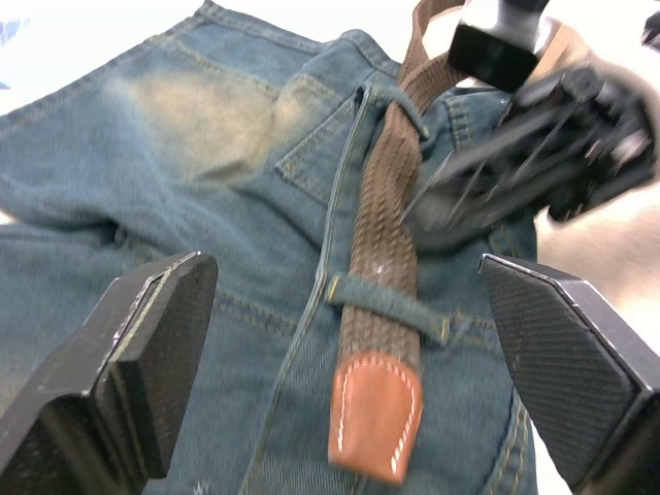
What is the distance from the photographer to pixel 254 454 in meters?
0.165

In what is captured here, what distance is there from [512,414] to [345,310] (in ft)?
0.253

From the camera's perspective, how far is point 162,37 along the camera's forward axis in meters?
0.375

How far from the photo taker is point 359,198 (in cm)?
20.5

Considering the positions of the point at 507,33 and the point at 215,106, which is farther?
the point at 215,106

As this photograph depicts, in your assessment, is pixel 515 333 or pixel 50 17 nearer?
pixel 515 333

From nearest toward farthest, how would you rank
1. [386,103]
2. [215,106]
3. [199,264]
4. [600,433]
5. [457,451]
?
[600,433] → [199,264] → [457,451] → [386,103] → [215,106]

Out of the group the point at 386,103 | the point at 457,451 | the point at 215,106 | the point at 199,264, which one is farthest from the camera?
the point at 215,106

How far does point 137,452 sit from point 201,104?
281 millimetres

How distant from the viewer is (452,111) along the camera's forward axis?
0.764ft

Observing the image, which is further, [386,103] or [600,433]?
[386,103]

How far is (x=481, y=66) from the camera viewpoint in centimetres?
19.4

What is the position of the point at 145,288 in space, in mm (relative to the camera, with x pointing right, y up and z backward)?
(-33, -7, -73)

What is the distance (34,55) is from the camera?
0.337m

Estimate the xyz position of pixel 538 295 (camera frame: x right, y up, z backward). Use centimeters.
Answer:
(4.2, -1.0, -8.1)

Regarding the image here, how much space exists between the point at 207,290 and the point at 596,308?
0.080m

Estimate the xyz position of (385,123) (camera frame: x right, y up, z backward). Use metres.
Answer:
(0.029, 0.064, -0.212)

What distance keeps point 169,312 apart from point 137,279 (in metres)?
0.010

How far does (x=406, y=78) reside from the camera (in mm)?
219

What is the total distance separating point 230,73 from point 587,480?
0.333 meters

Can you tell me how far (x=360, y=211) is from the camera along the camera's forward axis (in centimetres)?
19.7

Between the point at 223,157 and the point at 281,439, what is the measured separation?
0.170 m

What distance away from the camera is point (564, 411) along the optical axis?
0.073 meters
